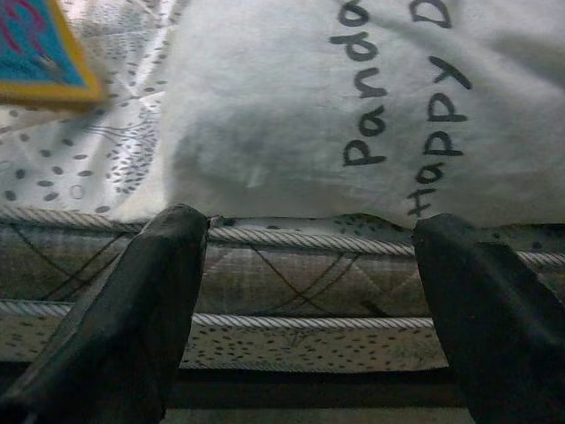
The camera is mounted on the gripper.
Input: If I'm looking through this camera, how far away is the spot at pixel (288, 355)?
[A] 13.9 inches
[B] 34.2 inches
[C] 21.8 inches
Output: A
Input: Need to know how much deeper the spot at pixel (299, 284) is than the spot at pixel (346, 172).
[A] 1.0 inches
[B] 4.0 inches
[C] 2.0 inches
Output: C
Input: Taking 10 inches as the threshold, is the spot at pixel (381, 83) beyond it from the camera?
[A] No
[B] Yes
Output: A
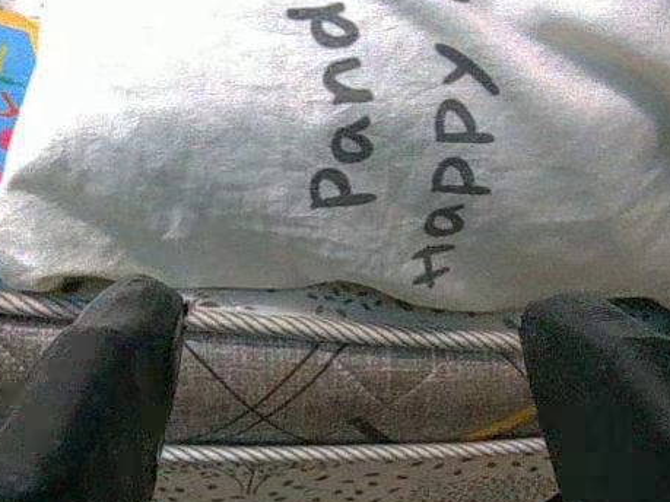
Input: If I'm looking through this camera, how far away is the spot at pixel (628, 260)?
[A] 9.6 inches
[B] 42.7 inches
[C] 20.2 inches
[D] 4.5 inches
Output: A
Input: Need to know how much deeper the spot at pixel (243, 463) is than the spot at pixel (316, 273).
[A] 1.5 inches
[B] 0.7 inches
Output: A
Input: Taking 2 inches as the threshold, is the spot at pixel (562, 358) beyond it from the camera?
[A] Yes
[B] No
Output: A
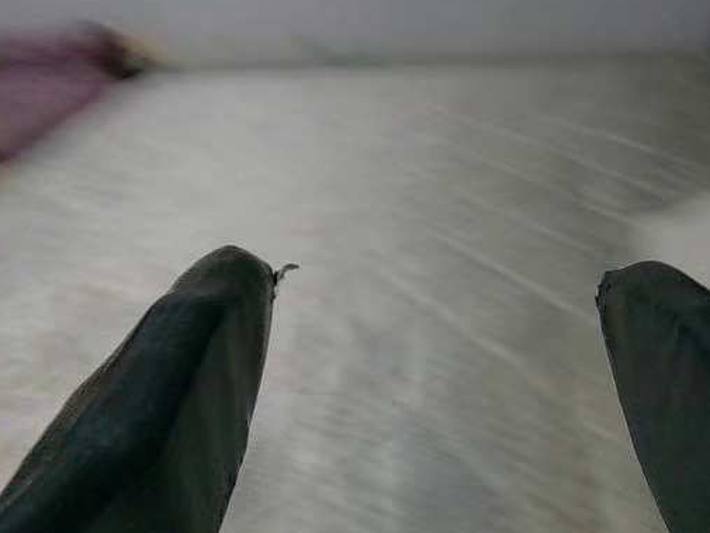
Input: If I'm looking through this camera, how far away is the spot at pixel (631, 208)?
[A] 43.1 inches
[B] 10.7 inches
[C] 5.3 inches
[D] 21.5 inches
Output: D
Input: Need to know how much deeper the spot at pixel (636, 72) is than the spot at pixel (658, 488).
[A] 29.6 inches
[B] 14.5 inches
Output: A
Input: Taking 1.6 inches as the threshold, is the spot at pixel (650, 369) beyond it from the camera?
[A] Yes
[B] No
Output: A
